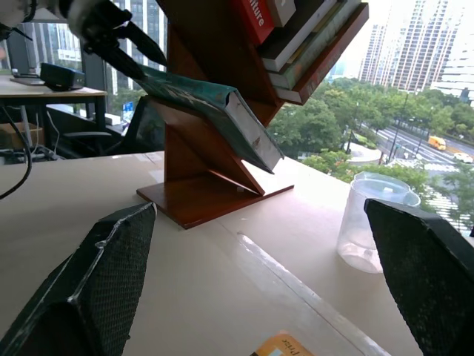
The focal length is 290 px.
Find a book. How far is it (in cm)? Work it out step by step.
Pixel: (297, 96)
Edge pixels: (284, 99), (367, 20)
Size in the image = sqrt((367 - 284)^2 + (99 - 20)^2) = 115 px
Actual size: about 15.1 cm
Depth = focal length * actual size / size in the image = 290 * 15.1 / 115 = 38.1 cm
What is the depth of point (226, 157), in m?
0.489
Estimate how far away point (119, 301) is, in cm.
7.1
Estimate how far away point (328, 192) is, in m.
0.622
